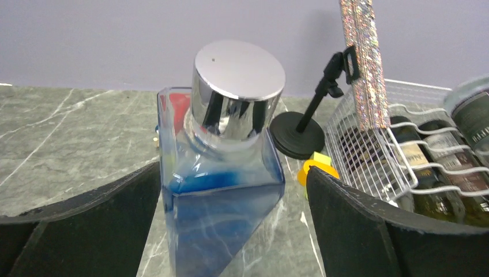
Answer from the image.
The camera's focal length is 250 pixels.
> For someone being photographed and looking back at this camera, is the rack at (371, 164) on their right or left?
left
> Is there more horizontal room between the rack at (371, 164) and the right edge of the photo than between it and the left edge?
no
